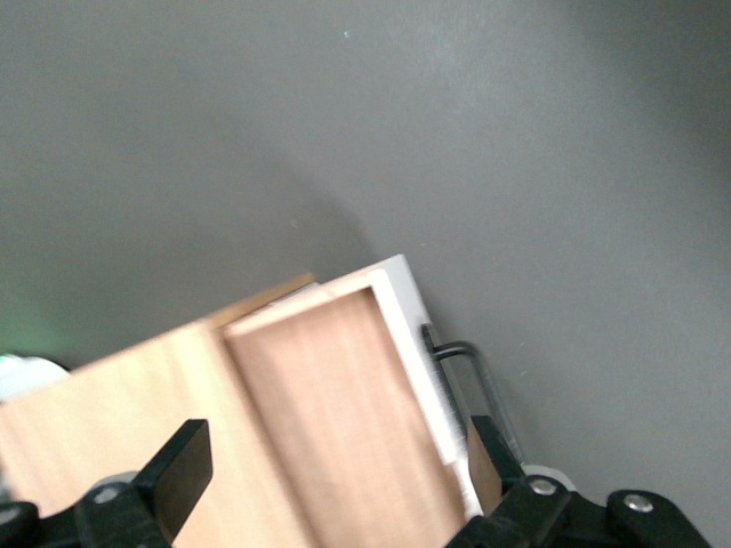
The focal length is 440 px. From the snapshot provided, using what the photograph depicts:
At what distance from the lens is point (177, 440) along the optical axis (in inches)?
5.26

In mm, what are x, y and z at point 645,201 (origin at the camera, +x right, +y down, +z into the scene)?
(256, -72, 406)

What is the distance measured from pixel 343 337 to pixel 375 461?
116 mm

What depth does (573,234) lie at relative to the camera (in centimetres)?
42.8

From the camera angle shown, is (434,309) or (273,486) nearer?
(273,486)

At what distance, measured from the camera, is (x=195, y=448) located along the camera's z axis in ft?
0.454

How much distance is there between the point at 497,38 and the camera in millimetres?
413

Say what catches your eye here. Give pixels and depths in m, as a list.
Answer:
- drawer (343, 411): 0.387 m

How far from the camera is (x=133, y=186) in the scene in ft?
1.803

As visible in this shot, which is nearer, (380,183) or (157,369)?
(157,369)

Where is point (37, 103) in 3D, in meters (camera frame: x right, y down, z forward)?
(-0.427, -0.226, 0.565)

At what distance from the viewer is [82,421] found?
0.356 meters

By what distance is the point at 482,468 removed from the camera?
131 mm

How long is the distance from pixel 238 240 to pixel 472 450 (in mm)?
437

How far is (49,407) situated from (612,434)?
52.6 centimetres

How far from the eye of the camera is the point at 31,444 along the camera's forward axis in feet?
1.234

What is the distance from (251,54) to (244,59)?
0.010m

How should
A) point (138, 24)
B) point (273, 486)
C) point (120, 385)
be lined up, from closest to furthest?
1. point (273, 486)
2. point (120, 385)
3. point (138, 24)
